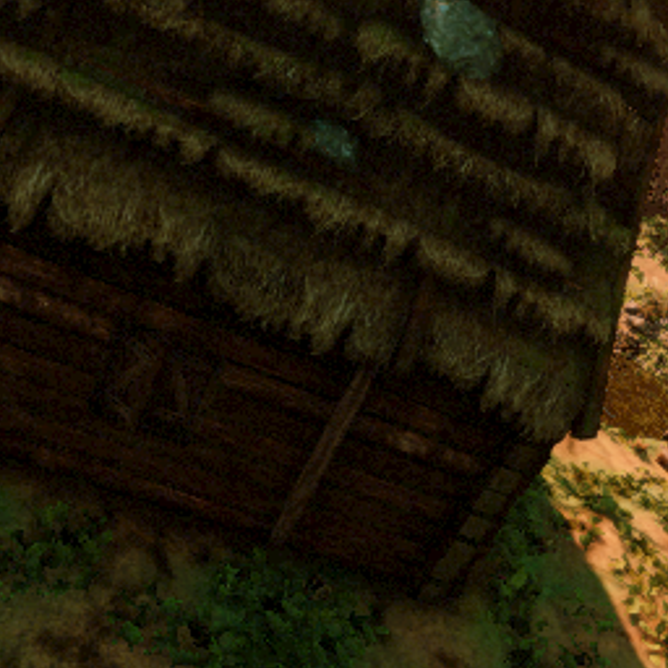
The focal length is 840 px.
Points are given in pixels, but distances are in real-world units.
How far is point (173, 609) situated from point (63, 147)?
14.8 feet

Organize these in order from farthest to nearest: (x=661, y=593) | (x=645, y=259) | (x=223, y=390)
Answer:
(x=645, y=259), (x=661, y=593), (x=223, y=390)

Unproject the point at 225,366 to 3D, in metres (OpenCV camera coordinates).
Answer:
(-1.06, 0.36, 8.97)

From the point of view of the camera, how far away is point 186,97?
8097 millimetres

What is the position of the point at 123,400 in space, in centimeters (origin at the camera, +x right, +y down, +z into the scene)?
(-214, 73, 924)

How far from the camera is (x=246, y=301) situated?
321 inches

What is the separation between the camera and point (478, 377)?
27.4 ft

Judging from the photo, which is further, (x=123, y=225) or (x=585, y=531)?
(x=585, y=531)

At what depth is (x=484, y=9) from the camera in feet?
30.5

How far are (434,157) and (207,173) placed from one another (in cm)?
227

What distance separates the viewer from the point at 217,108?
8006 mm

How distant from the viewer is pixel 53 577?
27.9 feet

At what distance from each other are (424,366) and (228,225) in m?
2.31

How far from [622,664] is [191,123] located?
26.9 ft

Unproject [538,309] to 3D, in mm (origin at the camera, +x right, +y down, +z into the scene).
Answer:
(2154, -245, 8433)

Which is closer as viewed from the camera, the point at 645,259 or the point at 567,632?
the point at 567,632

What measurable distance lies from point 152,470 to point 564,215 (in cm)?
535

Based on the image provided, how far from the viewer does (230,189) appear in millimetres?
8133

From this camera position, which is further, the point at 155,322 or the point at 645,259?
the point at 645,259

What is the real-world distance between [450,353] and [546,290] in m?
1.25

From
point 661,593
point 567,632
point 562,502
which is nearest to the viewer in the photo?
point 567,632

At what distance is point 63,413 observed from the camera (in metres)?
9.35

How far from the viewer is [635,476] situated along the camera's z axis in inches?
597
